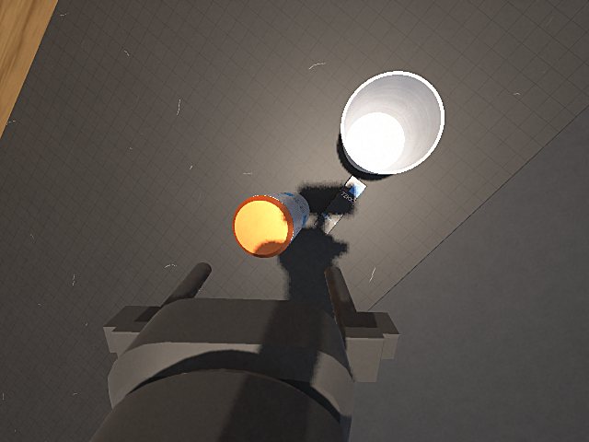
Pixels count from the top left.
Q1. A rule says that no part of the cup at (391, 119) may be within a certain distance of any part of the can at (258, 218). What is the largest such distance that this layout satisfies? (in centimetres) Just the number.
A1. 6.8

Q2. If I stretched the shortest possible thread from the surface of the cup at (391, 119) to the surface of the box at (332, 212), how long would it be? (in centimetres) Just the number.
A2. 0.9

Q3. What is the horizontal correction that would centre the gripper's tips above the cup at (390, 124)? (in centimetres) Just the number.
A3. 13.7

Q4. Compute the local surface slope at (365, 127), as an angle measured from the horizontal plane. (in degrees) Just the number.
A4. 0

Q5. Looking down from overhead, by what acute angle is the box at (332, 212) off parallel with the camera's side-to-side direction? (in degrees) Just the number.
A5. 53

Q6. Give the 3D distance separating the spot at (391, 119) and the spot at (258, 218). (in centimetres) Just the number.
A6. 21.0

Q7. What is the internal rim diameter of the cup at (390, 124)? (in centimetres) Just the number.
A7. 8.1

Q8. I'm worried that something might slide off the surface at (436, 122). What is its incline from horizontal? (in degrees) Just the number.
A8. 87

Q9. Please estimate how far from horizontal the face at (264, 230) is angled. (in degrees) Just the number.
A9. 0

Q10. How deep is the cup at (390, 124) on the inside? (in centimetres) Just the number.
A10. 8.2

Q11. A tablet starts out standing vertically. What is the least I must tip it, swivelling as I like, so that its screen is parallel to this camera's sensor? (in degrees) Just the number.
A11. 77

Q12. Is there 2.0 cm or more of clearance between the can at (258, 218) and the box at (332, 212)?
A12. Nope.

